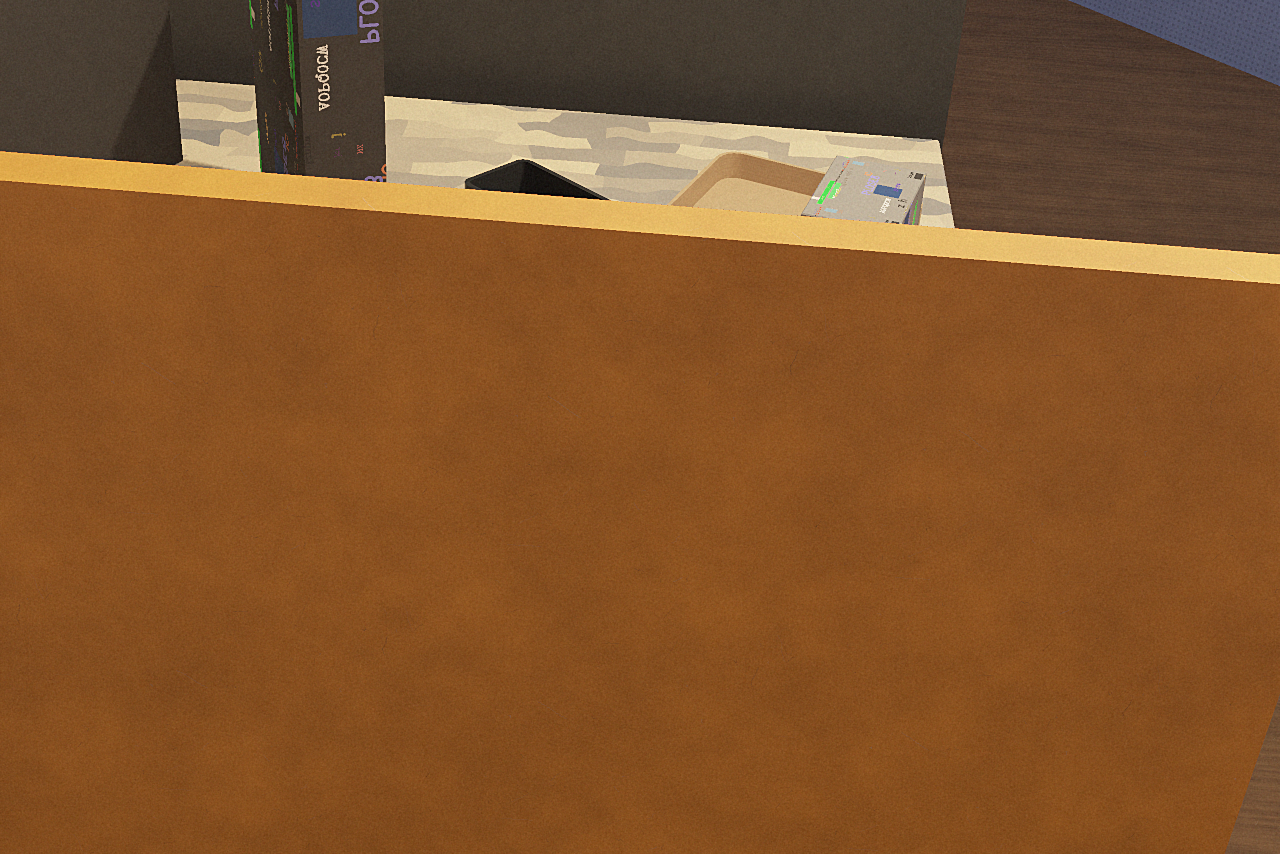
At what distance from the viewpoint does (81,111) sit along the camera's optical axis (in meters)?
1.19

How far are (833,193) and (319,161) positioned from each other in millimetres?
361

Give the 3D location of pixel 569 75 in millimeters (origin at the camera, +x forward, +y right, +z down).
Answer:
(1641, -65, -323)

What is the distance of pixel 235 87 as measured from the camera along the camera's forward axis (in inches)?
63.52

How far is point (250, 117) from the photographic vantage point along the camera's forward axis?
156.3 cm

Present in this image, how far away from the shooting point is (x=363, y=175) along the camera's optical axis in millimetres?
1252

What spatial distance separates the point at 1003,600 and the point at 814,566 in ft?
0.22

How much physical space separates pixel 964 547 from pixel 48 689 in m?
0.35

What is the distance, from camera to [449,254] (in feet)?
1.86

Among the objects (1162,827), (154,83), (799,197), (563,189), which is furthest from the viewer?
(799,197)

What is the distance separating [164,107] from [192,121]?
0.943ft

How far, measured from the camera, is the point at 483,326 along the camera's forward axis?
58.0 cm

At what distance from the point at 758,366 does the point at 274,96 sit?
81.7cm

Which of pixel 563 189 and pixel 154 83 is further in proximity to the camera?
pixel 563 189

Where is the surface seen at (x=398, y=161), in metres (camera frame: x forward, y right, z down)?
(1.508, -0.204, -0.224)

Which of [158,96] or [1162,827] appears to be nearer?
[1162,827]

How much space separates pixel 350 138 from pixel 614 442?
690 mm

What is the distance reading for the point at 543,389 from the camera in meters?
0.59

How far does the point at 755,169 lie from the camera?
1.50 m

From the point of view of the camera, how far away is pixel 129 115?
1238 millimetres

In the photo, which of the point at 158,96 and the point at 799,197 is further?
the point at 799,197

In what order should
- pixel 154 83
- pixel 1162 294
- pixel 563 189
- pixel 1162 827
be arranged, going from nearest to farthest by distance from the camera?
1. pixel 1162 294
2. pixel 1162 827
3. pixel 154 83
4. pixel 563 189

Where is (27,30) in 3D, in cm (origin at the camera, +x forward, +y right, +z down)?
(112.8, -38.7, -25.1)
